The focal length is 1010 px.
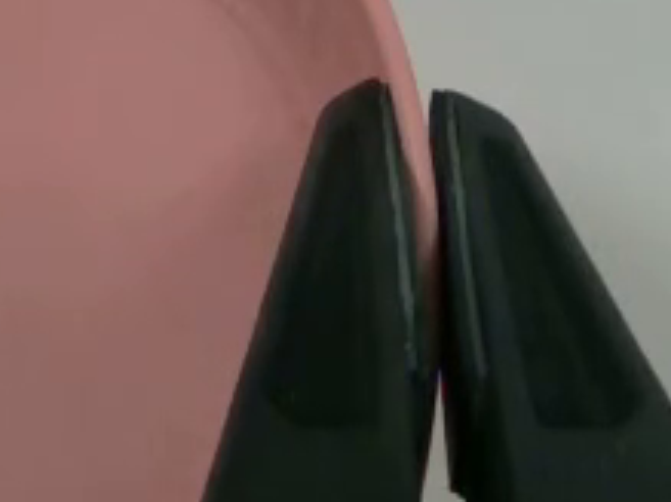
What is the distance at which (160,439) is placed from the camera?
15.0 centimetres

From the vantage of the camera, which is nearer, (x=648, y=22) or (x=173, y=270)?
(x=173, y=270)

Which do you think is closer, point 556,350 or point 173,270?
point 556,350

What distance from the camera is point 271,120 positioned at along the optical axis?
0.14 metres

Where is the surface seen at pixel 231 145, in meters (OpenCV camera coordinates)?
(-0.015, -0.016, 0.147)

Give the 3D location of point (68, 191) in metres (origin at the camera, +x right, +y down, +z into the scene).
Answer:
(-0.044, -0.010, 0.165)

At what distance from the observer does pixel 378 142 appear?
10.5 centimetres

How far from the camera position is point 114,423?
0.16 metres

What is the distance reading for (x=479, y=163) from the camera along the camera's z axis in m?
0.10

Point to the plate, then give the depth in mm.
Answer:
(41, 304), 166 mm

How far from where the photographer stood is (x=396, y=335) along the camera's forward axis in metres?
0.09

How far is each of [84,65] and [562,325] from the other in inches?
4.07

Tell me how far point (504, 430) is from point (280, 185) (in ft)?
0.22

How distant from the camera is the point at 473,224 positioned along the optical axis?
9.8 centimetres

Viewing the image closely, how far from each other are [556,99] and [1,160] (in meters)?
0.22

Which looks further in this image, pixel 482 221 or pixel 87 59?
pixel 87 59

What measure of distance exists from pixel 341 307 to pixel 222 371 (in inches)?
2.28

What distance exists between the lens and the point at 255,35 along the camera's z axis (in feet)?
0.47
